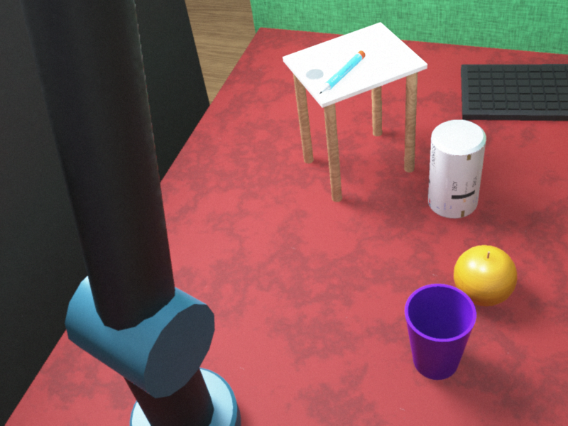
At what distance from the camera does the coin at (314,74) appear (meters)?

0.858 meters

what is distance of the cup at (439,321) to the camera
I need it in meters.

0.761 meters

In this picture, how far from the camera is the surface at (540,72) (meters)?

1.083 meters

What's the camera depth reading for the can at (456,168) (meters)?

0.842 meters

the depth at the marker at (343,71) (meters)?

0.843 meters

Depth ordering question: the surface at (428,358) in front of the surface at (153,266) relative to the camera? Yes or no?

no

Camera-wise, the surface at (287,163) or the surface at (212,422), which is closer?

the surface at (212,422)

